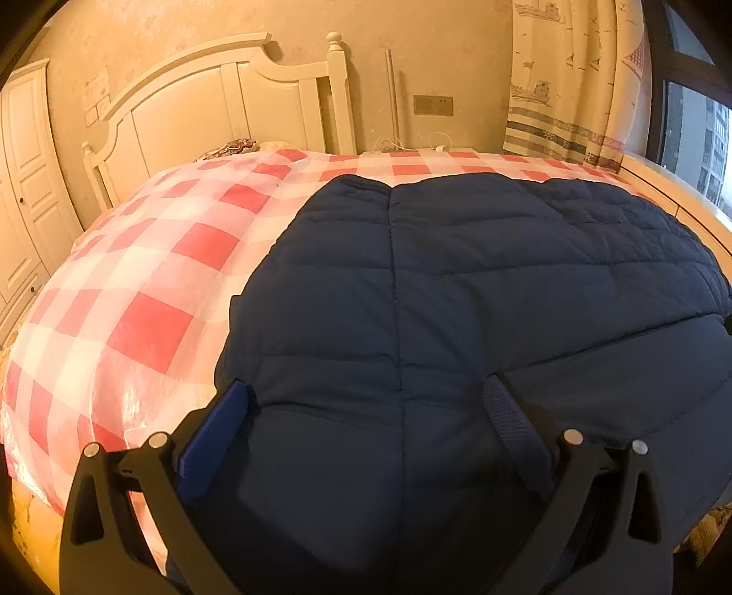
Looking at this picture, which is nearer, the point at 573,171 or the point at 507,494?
the point at 507,494

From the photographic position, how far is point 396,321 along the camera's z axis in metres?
0.118

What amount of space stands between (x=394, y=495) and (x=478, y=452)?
3.3 centimetres

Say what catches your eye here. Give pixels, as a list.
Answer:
- window (696, 142)

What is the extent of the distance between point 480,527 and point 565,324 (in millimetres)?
94

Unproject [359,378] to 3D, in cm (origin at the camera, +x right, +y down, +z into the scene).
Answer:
(-0.2, 2.8, 10.2)

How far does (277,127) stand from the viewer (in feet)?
3.220

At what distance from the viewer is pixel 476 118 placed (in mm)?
992

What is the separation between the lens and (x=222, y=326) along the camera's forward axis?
0.604 feet

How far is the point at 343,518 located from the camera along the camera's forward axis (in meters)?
0.072

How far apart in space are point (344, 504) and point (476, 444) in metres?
0.050

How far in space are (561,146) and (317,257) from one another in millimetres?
980

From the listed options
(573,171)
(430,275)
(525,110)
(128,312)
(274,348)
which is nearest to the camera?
(274,348)

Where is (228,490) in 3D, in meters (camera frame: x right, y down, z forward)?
(-0.049, 0.067, 0.076)

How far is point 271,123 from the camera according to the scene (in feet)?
3.182

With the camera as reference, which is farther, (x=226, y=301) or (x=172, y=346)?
(x=226, y=301)

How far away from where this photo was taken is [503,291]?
123mm

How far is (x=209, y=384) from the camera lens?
14.8 centimetres
